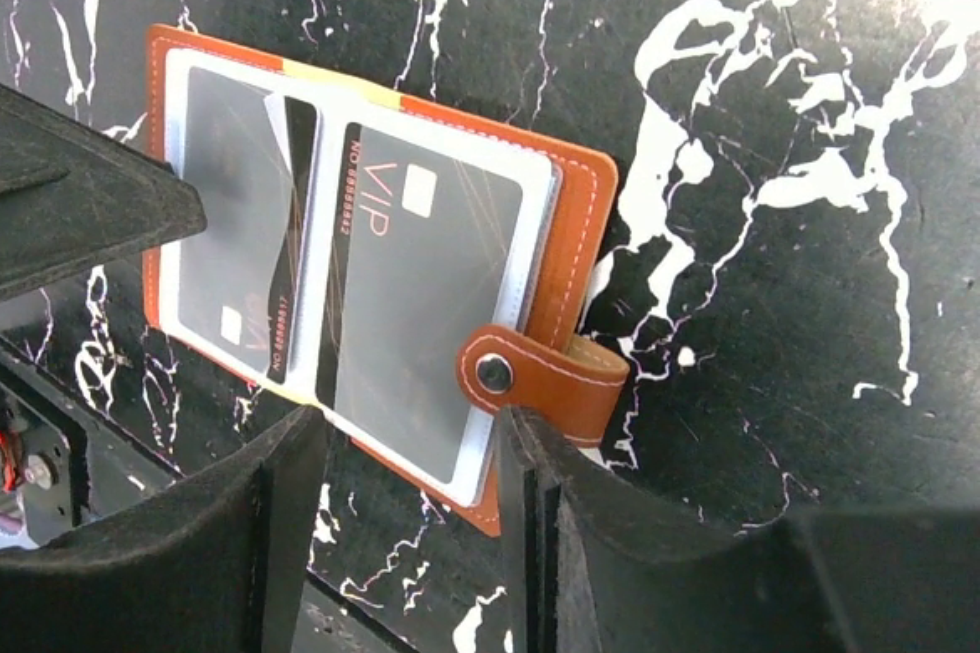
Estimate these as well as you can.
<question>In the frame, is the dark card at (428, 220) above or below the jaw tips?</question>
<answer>above</answer>
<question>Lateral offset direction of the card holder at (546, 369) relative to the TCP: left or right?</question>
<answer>right</answer>
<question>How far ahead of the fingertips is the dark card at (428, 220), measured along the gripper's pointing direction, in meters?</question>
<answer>0.044</answer>
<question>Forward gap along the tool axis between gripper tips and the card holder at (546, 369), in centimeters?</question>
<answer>0.6</answer>
